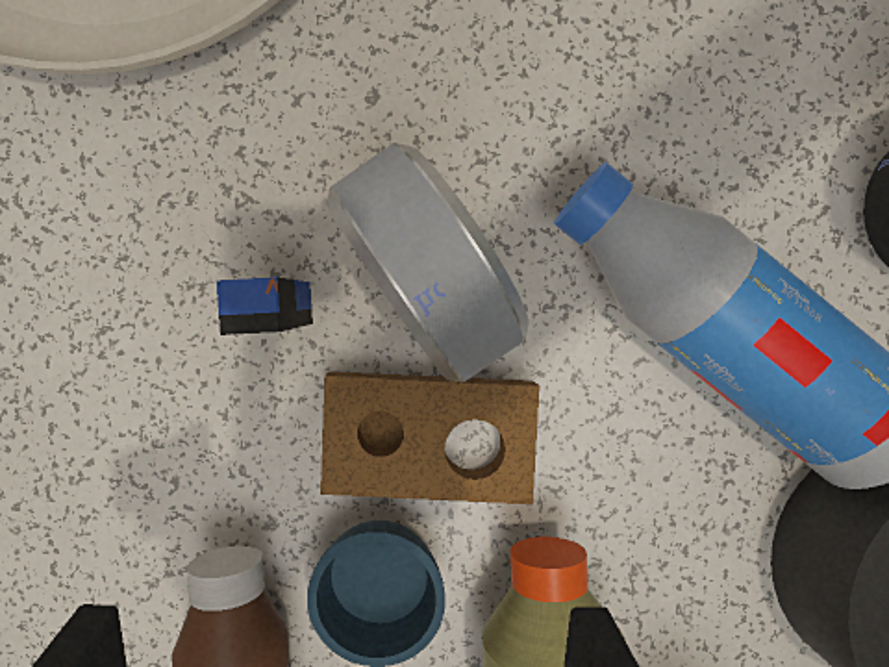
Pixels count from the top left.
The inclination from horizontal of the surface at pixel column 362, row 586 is 0°.
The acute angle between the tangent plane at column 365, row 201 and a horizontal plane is 39°.
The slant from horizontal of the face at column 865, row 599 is 0°.
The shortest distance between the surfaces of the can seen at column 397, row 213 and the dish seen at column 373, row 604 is 2.8 inches.
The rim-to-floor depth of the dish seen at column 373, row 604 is 0.8 inches.
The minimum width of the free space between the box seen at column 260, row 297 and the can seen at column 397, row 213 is 1.1 inches.
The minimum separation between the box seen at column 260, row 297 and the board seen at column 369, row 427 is 0.9 inches.
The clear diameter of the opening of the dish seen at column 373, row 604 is 1.9 inches.
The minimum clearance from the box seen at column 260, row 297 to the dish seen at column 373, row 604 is 3.5 inches.
